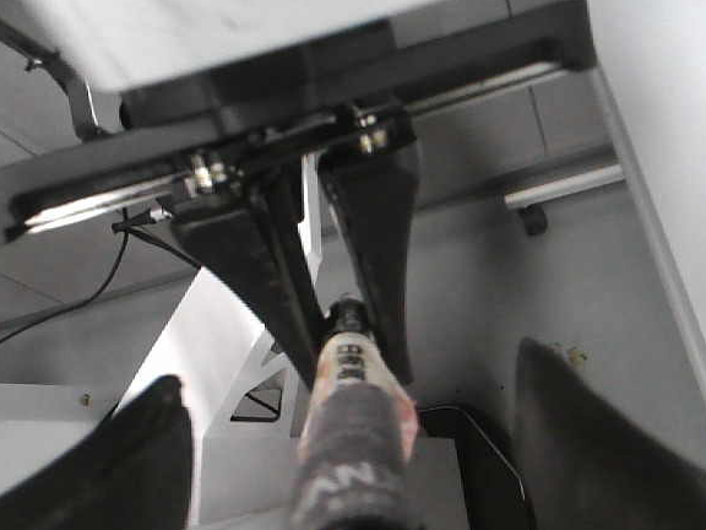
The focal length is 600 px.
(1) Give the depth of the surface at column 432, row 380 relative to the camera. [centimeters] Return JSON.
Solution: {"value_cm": 126.4}
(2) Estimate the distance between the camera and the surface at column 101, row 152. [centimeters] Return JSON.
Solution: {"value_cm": 14.5}
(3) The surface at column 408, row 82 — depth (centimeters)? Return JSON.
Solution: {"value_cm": 14.2}
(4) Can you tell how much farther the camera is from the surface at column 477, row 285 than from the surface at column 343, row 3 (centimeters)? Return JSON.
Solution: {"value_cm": 122.8}
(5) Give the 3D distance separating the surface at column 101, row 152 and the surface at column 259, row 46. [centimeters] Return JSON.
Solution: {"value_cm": 7.7}
